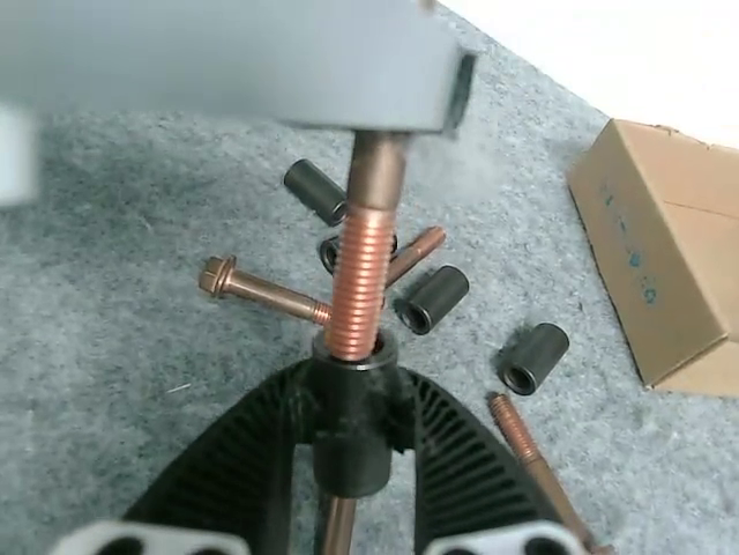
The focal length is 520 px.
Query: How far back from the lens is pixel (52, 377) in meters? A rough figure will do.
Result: 0.18
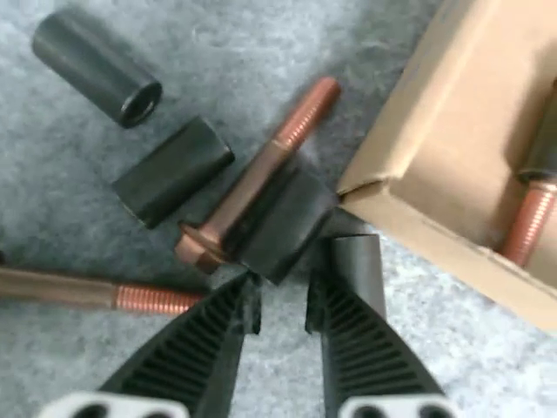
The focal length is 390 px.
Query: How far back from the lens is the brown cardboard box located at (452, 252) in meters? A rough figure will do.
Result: 0.11
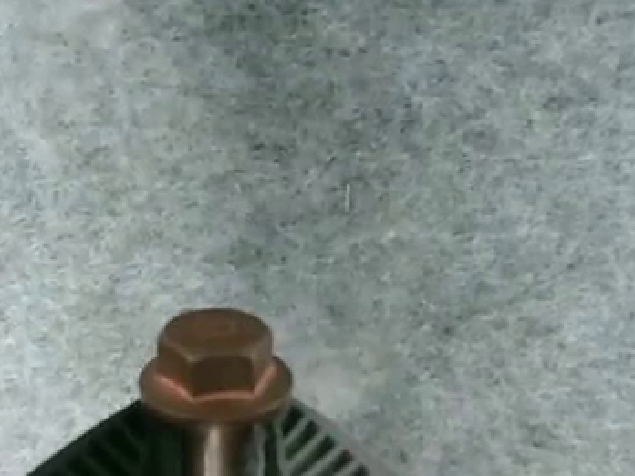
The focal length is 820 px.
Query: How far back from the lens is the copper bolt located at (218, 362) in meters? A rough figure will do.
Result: 0.12
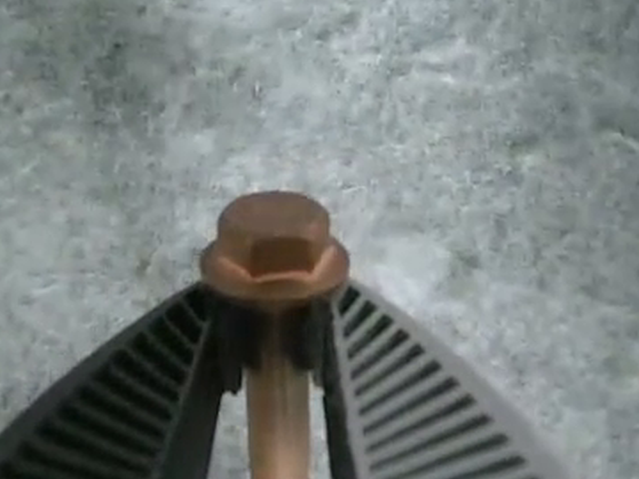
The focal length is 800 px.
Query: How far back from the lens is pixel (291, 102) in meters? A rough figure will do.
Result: 0.20
